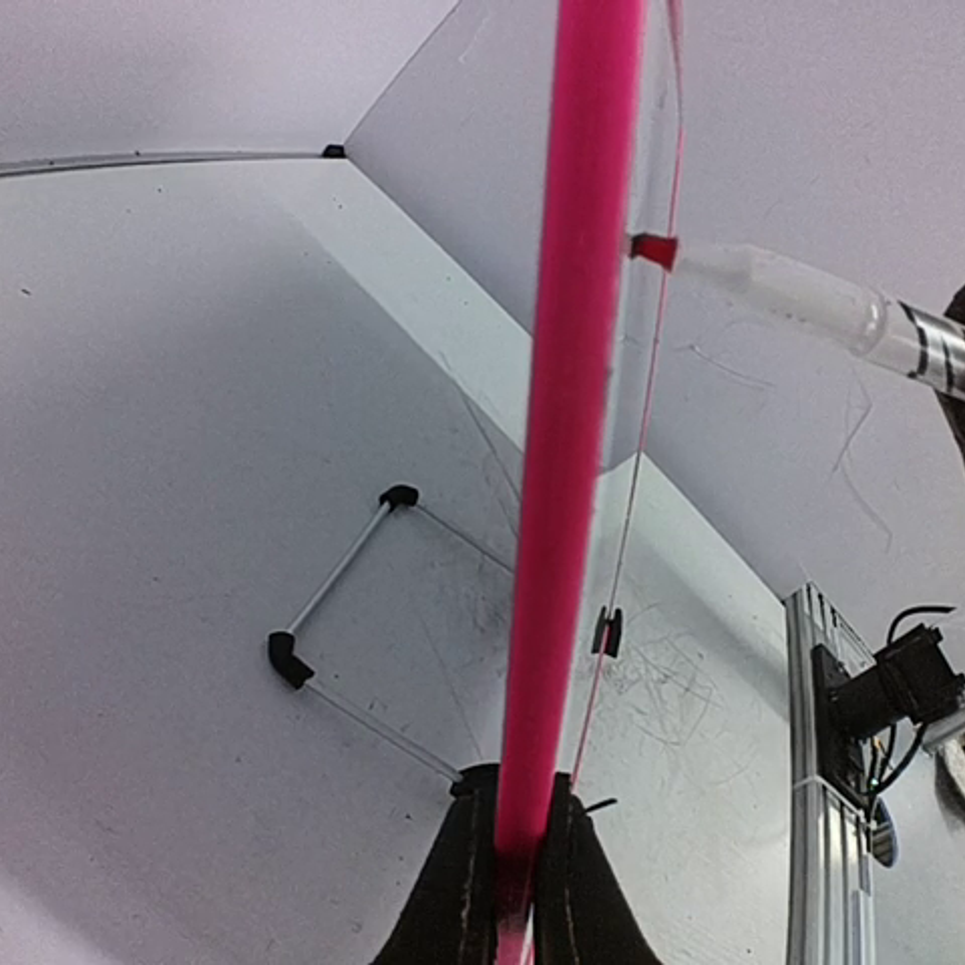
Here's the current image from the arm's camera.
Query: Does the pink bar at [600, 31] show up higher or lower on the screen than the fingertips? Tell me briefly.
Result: In the image, the pink bar at [600, 31] appears higher than the fingertips.
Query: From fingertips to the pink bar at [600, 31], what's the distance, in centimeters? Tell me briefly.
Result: From the fingertips, the distance to the pink bar at [600, 31] comes to 9.8cm.
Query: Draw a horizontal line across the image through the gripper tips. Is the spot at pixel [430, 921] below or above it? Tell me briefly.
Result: The spot at pixel [430, 921] appears below the gripper tips in the image.
